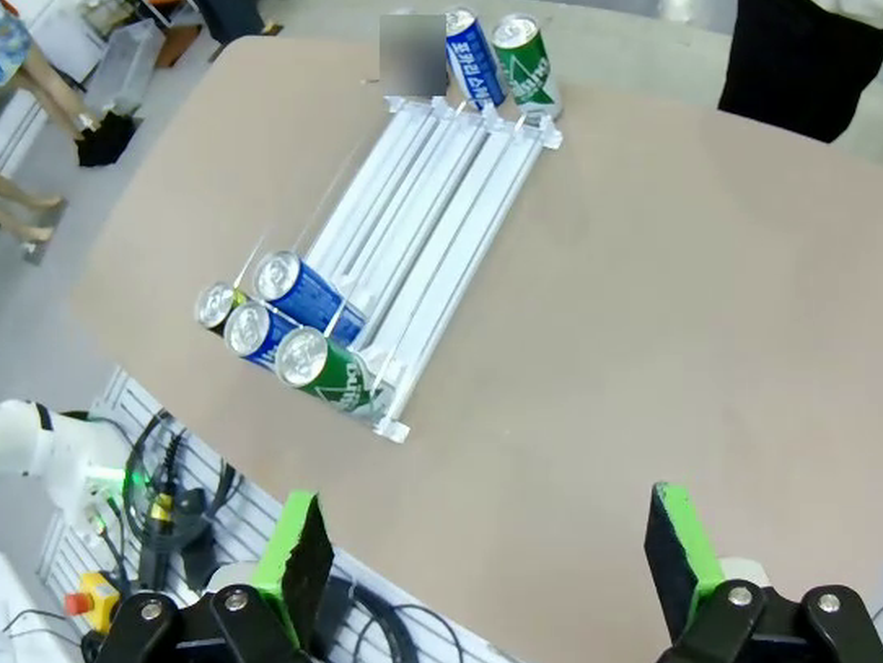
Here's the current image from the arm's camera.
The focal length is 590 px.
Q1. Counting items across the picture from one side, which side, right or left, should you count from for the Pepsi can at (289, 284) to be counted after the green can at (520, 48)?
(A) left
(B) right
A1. (B) right

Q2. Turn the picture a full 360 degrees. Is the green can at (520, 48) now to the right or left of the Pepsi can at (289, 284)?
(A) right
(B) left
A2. (A) right

